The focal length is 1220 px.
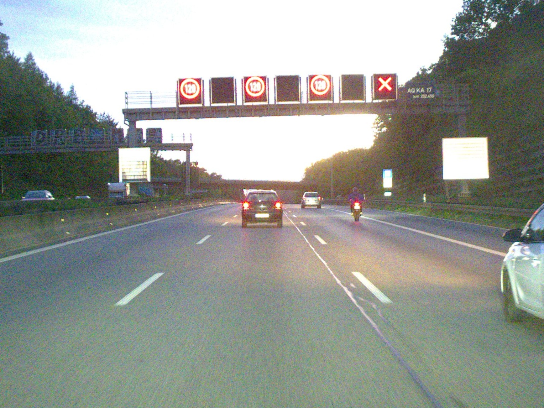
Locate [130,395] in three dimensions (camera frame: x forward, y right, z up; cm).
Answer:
(894, -104, -139)

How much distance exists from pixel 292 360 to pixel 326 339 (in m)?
1.54

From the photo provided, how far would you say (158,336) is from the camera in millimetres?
12628

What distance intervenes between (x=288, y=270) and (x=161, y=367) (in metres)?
12.3

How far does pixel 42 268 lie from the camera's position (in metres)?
23.3

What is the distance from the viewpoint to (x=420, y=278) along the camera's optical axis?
821 inches

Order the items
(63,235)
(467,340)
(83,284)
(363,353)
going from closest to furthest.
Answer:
(363,353), (467,340), (83,284), (63,235)

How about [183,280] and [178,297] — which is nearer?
[178,297]

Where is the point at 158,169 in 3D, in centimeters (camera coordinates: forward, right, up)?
(7131, -662, 200)

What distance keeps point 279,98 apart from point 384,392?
6238 cm

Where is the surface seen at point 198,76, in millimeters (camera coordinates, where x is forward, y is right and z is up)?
(71253, -4301, 7413)

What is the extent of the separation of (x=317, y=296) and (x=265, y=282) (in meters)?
2.43

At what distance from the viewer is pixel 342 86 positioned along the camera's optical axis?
7099 cm

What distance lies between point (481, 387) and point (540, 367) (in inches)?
49.8

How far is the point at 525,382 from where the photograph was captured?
9705 mm

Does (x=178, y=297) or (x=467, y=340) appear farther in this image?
(x=178, y=297)

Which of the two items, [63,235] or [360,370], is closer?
[360,370]

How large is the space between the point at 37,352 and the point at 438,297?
295 inches

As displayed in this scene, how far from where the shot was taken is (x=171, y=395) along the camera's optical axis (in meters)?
8.97

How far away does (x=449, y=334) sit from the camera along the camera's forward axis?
42.0 ft

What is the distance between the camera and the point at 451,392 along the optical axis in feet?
30.2

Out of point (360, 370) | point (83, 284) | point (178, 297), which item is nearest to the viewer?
point (360, 370)

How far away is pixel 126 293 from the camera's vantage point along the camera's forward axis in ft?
57.8
